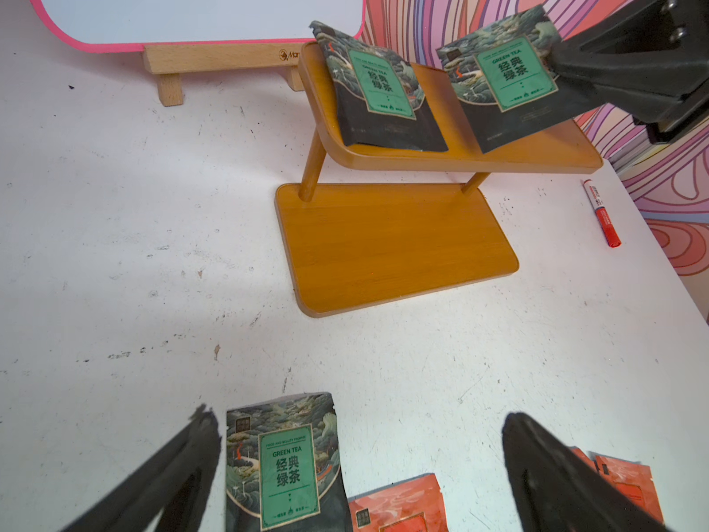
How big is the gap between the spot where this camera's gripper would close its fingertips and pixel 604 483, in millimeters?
62

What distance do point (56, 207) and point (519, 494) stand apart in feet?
1.08

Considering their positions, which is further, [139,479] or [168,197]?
[168,197]

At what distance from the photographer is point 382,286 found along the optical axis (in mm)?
293

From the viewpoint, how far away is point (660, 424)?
359 millimetres

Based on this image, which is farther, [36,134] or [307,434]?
[36,134]

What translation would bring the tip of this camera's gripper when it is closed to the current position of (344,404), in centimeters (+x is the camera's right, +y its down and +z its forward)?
(-1.0, 5.6, 14.6)

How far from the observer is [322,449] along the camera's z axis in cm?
21.9

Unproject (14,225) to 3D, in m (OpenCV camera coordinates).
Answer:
(-0.243, -0.027, 0.217)

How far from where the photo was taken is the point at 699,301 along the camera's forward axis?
573 mm

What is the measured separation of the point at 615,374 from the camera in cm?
37.1

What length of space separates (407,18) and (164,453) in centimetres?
60.4

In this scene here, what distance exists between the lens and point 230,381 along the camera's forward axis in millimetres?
221

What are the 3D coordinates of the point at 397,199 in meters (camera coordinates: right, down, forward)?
(0.053, -0.076, 0.357)

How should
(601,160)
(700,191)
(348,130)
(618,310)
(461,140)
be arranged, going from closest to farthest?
1. (348,130)
2. (461,140)
3. (601,160)
4. (618,310)
5. (700,191)

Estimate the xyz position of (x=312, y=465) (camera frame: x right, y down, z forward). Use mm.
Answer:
(-30, 132, 212)

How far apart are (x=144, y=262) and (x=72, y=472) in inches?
5.08

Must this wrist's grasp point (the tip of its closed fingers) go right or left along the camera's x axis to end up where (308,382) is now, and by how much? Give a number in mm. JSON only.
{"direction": "left", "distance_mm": 39}

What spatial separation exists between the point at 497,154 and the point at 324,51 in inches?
5.46

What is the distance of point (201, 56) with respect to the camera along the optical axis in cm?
28.3

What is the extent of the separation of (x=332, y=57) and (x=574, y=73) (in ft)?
0.52

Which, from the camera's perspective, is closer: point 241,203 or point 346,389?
point 346,389

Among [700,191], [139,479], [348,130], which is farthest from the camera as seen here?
[700,191]

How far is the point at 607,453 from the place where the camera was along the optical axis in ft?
1.02

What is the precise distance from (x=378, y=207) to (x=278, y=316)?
162mm

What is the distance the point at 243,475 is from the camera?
19.9 cm

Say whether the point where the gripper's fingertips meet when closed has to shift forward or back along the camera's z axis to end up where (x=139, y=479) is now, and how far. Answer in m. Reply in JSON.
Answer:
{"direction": "back", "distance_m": 0.028}
